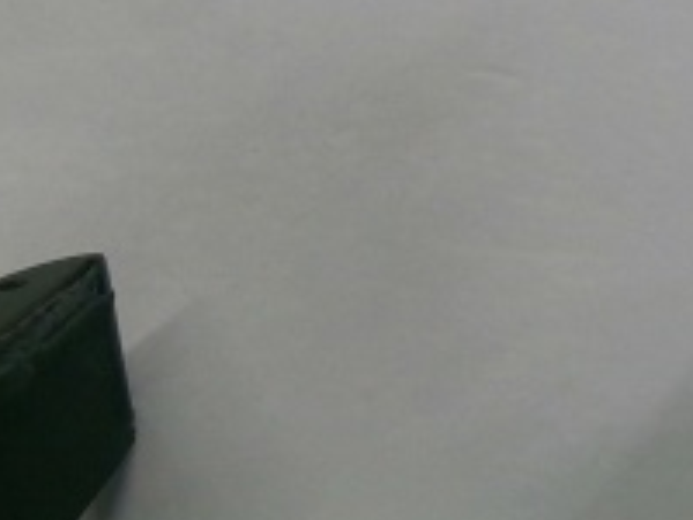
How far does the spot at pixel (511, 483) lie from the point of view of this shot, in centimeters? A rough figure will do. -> About 9 cm
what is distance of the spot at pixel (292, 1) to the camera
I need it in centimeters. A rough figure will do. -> About 13 cm
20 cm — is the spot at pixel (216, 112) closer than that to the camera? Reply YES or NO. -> YES
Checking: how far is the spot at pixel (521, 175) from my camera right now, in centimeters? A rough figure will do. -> About 11 cm
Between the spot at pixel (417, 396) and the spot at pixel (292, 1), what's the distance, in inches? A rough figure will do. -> About 3 in
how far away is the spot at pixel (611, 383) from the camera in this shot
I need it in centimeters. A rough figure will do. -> About 9 cm
